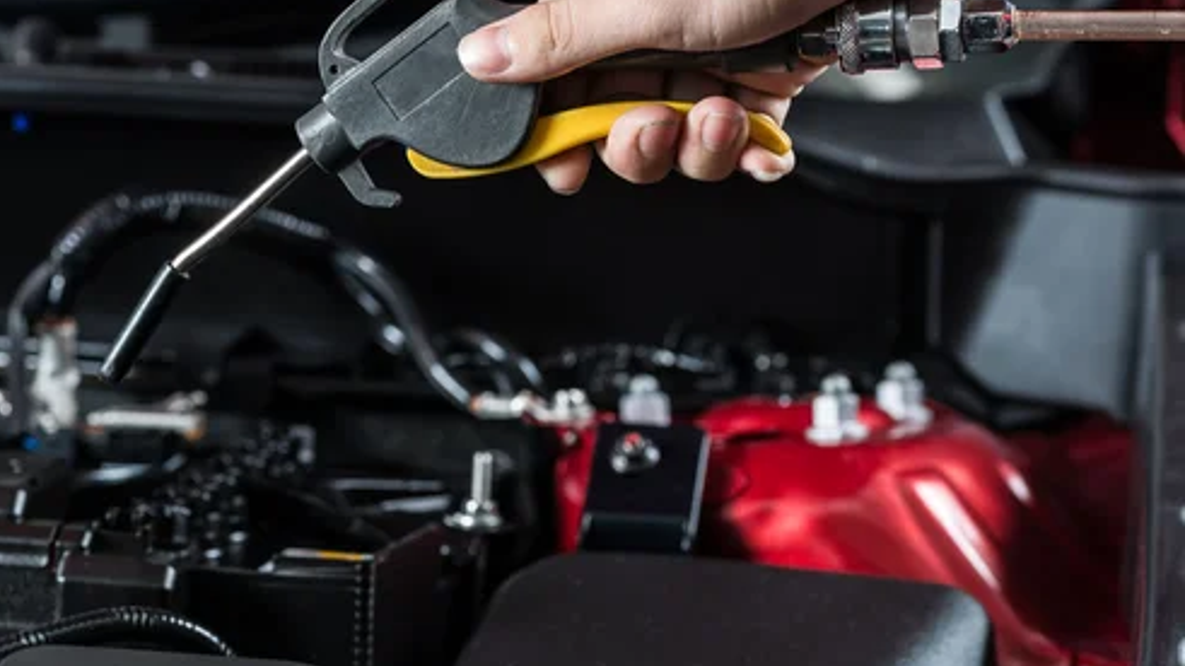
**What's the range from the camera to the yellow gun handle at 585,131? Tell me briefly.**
Along the camera's viewing axis, the yellow gun handle at 585,131 is 800 millimetres out.

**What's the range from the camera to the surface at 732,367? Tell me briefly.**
Along the camera's viewing axis, the surface at 732,367 is 1091 millimetres out.

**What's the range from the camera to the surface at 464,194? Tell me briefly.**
Along the camera's viewing axis, the surface at 464,194 is 1149 millimetres out.

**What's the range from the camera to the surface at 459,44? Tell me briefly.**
Along the camera's viewing axis, the surface at 459,44 is 796 millimetres out.

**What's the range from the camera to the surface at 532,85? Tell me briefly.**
Along the camera's viewing axis, the surface at 532,85 is 795 millimetres out.

